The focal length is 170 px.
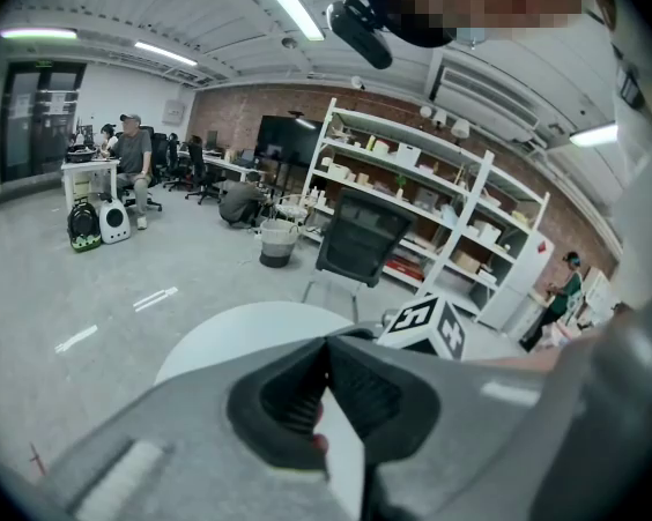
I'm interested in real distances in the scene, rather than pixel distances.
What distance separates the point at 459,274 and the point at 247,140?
4.232 metres

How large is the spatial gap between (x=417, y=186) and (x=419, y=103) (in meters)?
1.179

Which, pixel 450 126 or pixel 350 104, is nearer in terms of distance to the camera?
pixel 450 126

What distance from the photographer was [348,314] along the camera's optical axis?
1401mm

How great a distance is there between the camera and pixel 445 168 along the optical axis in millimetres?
1902

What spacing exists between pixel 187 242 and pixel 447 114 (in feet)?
11.426

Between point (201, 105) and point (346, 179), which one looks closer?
point (346, 179)

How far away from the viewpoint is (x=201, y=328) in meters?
0.299

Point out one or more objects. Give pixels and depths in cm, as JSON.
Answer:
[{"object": "bin", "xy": [278, 243], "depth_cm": 153.2}, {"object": "black office chair", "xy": [358, 243], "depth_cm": 108.5}]

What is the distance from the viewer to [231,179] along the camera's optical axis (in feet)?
9.529

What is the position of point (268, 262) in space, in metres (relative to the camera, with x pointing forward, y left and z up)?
(1.625, 0.551, -0.025)

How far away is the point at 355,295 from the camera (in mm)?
1646

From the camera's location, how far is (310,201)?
215.7 cm

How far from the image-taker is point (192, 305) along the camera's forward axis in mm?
958

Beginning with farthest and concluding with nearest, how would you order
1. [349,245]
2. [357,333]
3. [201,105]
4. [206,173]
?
[201,105] → [206,173] → [349,245] → [357,333]

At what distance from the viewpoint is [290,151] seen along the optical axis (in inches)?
85.44

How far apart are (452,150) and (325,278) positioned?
1974mm

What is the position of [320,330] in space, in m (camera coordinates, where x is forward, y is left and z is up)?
(0.434, 0.013, -0.183)
